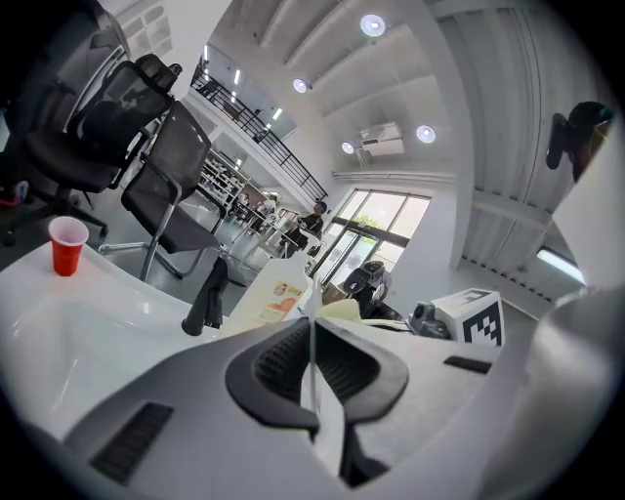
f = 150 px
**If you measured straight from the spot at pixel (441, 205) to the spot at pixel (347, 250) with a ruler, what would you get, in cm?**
around 314.4 centimetres

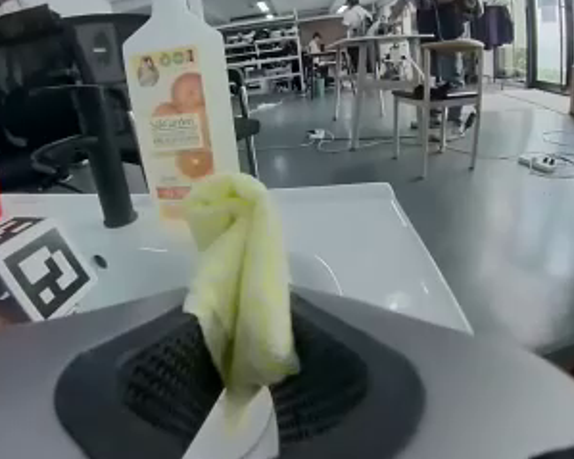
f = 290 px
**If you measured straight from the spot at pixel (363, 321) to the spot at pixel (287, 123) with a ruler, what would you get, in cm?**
around 289.3 centimetres

